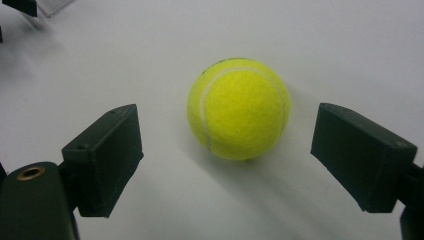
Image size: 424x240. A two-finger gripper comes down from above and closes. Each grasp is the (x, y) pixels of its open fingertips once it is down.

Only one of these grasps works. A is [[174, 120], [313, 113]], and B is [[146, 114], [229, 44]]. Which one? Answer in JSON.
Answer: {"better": "A", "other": "misses"}

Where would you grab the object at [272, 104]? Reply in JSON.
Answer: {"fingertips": [[176, 128], [307, 102]]}

